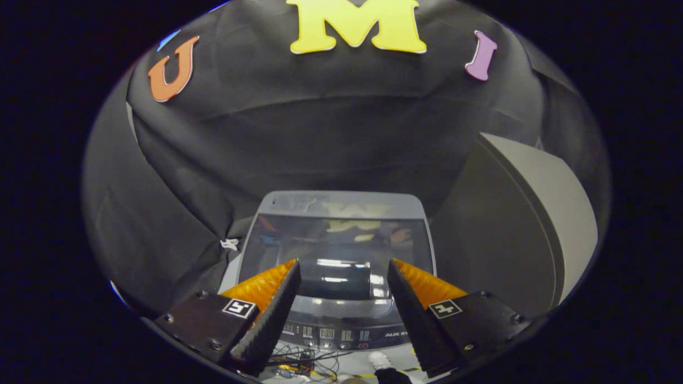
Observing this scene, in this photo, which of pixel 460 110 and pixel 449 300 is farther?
pixel 460 110

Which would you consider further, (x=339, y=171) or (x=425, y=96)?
(x=339, y=171)

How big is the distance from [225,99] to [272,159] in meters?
0.24

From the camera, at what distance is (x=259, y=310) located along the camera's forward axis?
0.07m

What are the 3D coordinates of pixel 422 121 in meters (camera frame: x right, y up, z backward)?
(0.203, 0.207, -0.395)

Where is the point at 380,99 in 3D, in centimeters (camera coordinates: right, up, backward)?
(8.2, 23.4, -34.4)

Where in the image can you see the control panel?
(331,333)

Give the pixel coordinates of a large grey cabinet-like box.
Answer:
(520, 225)

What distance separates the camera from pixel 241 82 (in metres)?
0.28

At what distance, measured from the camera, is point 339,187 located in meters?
0.56

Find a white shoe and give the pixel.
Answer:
(378, 359)

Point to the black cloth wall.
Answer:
[171,203]

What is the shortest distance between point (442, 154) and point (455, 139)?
69 millimetres

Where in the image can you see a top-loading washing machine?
[342, 214]

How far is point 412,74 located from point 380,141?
21.9 centimetres

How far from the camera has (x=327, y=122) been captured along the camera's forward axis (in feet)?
1.30

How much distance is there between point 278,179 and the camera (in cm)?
51.8

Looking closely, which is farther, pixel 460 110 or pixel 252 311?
pixel 460 110

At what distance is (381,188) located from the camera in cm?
56.1

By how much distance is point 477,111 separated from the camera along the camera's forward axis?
350mm

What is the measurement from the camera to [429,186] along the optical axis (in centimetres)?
54.9

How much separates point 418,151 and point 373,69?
0.29 metres
